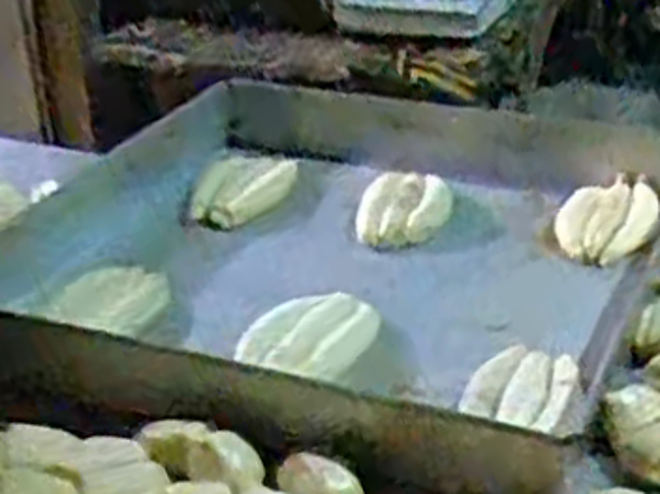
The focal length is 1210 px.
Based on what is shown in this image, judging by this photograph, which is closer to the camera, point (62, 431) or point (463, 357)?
point (62, 431)

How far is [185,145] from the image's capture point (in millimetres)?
1008

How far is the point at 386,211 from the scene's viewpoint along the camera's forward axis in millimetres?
987

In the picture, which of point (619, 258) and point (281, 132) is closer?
point (619, 258)

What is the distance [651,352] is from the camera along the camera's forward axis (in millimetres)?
780

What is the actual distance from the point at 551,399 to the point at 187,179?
41.8 cm

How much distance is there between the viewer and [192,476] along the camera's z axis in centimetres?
67.3

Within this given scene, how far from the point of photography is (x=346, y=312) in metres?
0.842

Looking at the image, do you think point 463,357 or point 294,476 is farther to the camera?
point 463,357

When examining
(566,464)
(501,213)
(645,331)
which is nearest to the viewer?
(566,464)

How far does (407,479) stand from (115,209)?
444mm

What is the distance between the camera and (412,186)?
101.4 cm

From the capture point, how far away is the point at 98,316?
872mm

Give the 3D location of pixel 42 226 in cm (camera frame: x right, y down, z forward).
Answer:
(-23.0, -1.6, 97.3)

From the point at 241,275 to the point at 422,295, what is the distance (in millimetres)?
137

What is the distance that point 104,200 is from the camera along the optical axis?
100.4 centimetres

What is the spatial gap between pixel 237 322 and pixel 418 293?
13.8 cm

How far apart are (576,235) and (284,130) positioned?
0.898 feet

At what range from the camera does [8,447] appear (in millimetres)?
700

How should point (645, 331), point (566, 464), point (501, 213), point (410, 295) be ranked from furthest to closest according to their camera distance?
point (501, 213) > point (410, 295) > point (645, 331) > point (566, 464)

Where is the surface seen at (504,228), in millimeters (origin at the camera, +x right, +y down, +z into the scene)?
(145, -15, 1011)

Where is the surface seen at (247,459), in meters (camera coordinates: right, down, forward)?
(-0.047, 0.120, 0.680)

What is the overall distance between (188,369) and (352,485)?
123mm
